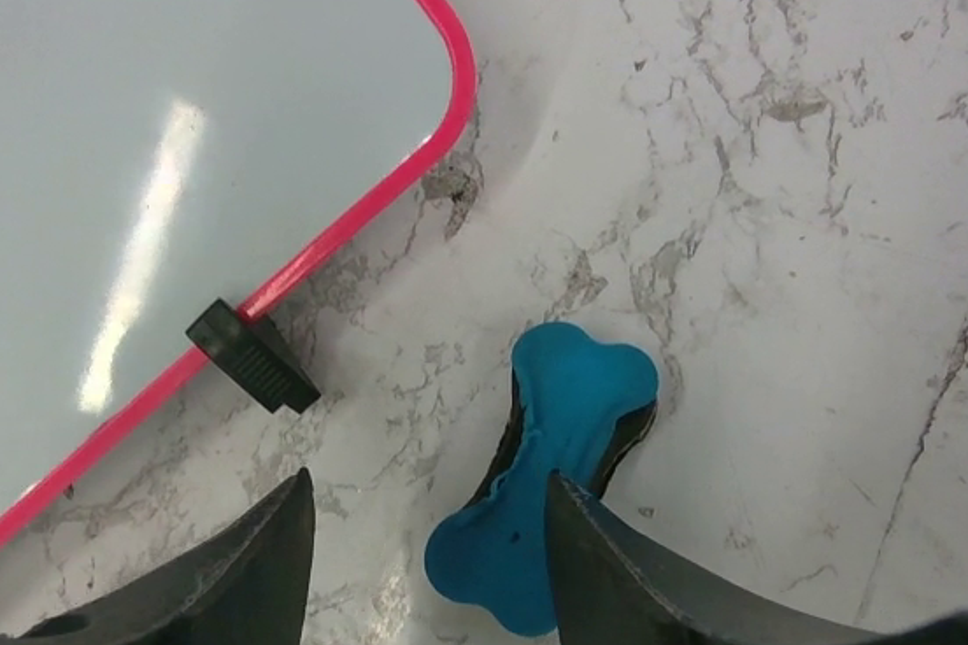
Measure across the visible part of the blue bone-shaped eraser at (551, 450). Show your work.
True span ≈ 7.0 cm
Edge pixels: (479, 605), (603, 342)
Span in pixels = √((603 − 479)² + (605 − 342)²) = 291 px
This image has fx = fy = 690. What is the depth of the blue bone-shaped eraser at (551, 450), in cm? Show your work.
Distance from the camera = focal length × true span ÷ span in pixels = 690 × 7.0 ÷ 291 = 16.6 cm
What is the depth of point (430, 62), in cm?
17.6
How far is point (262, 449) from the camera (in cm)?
20.6
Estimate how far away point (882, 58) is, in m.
0.190
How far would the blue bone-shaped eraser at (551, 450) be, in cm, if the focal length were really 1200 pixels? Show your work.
Distance from the camera = focal length × true span ÷ span in pixels = 1200 × 7.0 ÷ 291 = 28.9 cm
